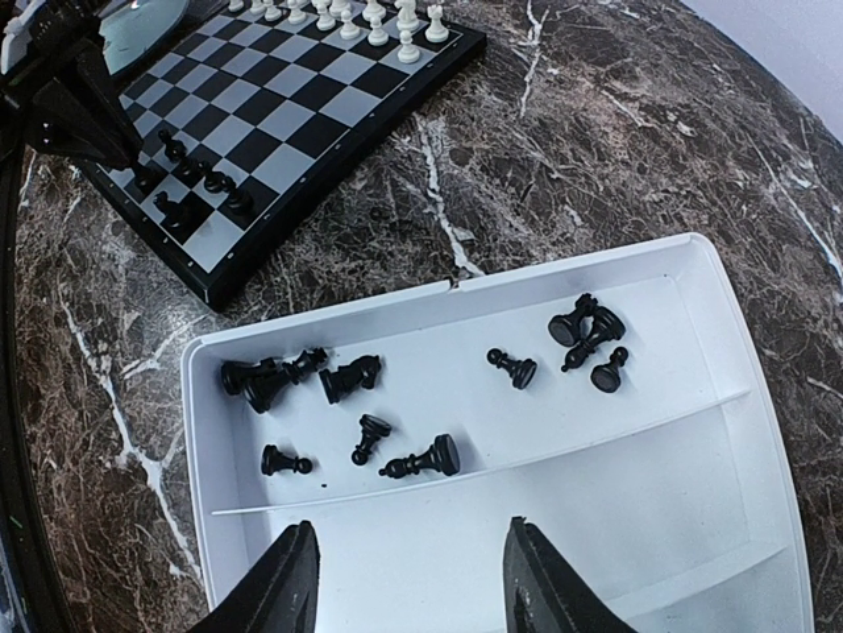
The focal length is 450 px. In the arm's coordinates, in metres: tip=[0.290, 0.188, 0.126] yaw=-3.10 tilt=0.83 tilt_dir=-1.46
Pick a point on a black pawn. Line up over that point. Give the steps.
Black pawn: pixel (522, 369)
Going straight down, the gripper lands at: (431, 517)
Offset right in the picture ~ 0.045 m
Offset up in the picture ~ 0.067 m
Picture right, in the arm's axes = (cos(yaw), sin(yaw)) = (cos(-3.10), sin(-3.10)) = (-0.999, -0.042)
Picture up, in the arm's axes = (-sin(yaw), cos(yaw)) = (0.042, -0.999)
Move = offset right * picture right + offset up * picture up = 0.045 * (-0.999, -0.042) + 0.067 * (0.042, -0.999) = (-0.042, -0.069) m
New position = tip + move = (0.290, 0.188) + (-0.042, -0.069) = (0.248, 0.119) m
Distance to move = sqrt((-0.042)**2 + (-0.069)**2) = 0.081 m
Lined up before moving (within 0.02 m)? 0.081 >= 0.02, so no
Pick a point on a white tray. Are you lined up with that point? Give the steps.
White tray: pixel (656, 484)
Going straight down, the gripper lands at: (431, 517)
Offset right in the picture ~ 0.111 m
Offset up in the picture ~ 0.007 m
Picture right, in the arm's axes = (cos(yaw), sin(yaw)) = (cos(-3.10), sin(-3.10)) = (-0.999, -0.042)
Picture up, in the arm's axes = (-sin(yaw), cos(yaw)) = (0.042, -0.999)
Move = offset right * picture right + offset up * picture up = 0.111 * (-0.999, -0.042) + 0.007 * (0.042, -0.999) = (-0.111, -0.012) m
New position = tip + move = (0.290, 0.188) + (-0.111, -0.012) = (0.179, 0.176) m
Distance to move = sqrt((-0.111)**2 + (-0.012)**2) = 0.112 m
Lined up (within 0.02 m)? 0.112 >= 0.02, so no
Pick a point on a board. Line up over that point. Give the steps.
Board: pixel (282, 102)
Going straight down, the gripper lands at: (431, 517)
Offset right in the picture ~ -0.099 m
Offset up in the picture ~ 0.266 m
Picture right, in the arm's axes = (cos(yaw), sin(yaw)) = (cos(-3.10), sin(-3.10)) = (-0.999, -0.042)
Picture up, in the arm's axes = (-sin(yaw), cos(yaw)) = (0.042, -0.999)
Move = offset right * picture right + offset up * picture up = -0.099 * (-0.999, -0.042) + 0.266 * (0.042, -0.999) = (0.110, -0.262) m
New position = tip + move = (0.290, 0.188) + (0.110, -0.262) = (0.400, -0.074) m
Distance to move = sqrt(0.110**2 + (-0.262)**2) = 0.284 m
Lined up before moving (within 0.02 m)? 0.284 >= 0.02, so no
